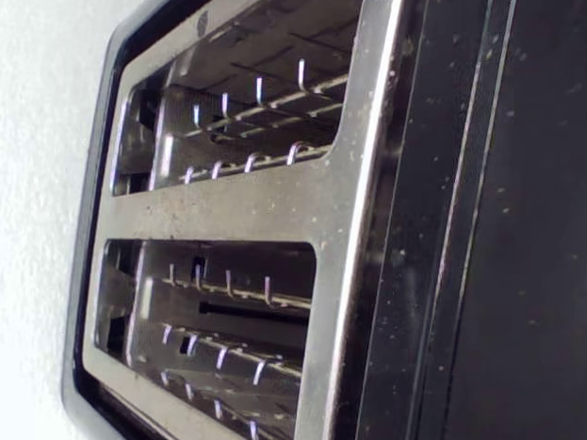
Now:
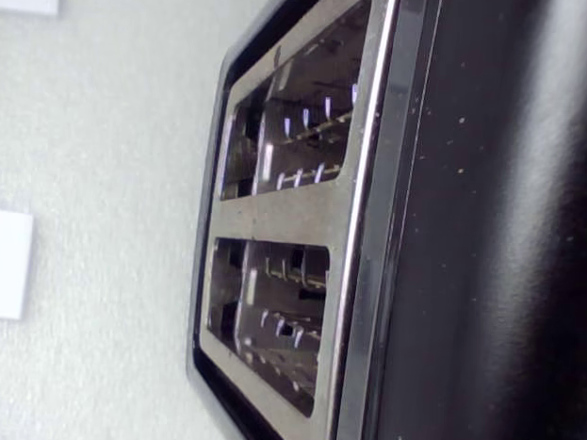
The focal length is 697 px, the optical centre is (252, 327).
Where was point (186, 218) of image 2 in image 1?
[58, 218]
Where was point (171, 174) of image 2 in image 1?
[39, 168]
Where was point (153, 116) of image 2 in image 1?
[17, 100]
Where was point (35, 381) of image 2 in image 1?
out of view
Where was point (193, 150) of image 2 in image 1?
[66, 142]
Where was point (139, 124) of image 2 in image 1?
[2, 108]
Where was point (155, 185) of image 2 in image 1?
[21, 178]
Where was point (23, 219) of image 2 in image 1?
out of view
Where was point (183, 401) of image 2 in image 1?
[56, 430]
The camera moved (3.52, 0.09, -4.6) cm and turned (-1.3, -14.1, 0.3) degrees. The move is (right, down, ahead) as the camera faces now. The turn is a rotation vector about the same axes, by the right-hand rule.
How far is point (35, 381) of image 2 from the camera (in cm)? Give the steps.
Match in image 1: out of view, so can't triangulate
Depth by eye ≈ 44.5 cm
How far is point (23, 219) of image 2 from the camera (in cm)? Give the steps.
Match in image 1: out of view, so can't triangulate
Depth by eye ≈ 45.9 cm
